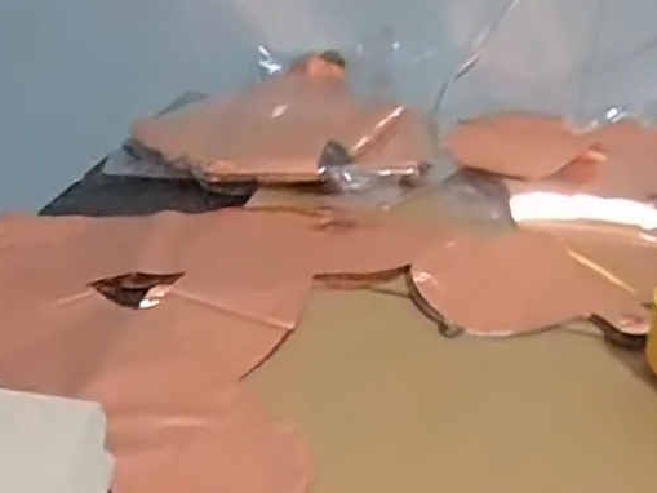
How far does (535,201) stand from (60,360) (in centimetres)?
46.3

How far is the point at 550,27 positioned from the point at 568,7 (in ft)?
0.090

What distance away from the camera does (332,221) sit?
30.13 inches

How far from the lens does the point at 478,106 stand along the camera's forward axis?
0.975 metres

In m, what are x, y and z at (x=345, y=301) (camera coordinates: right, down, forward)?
(0.013, 0.041, 0.665)

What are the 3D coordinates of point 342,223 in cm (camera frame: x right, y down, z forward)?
(1.2, -2.0, 76.1)

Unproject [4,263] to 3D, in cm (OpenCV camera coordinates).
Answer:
(-24.7, 1.3, 67.2)

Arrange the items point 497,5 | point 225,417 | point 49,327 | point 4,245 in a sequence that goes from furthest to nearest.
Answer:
point 497,5
point 4,245
point 49,327
point 225,417

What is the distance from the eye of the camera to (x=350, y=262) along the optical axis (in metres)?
0.713

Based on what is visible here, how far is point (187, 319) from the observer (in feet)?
2.044

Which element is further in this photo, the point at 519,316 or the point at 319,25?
the point at 319,25

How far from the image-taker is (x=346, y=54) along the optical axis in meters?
1.009

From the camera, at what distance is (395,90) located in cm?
99.5

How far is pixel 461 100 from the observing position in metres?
0.981

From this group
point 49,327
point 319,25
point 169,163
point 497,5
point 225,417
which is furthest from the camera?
point 319,25

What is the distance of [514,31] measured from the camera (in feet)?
3.051

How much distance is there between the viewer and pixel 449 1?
3.082ft

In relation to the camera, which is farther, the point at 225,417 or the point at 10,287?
the point at 10,287

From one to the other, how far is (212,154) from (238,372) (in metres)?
0.316

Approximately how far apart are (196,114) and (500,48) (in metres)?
0.331

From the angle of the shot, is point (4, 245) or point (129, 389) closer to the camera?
point (129, 389)

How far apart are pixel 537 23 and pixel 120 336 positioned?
1.835ft

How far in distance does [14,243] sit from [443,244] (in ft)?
1.148
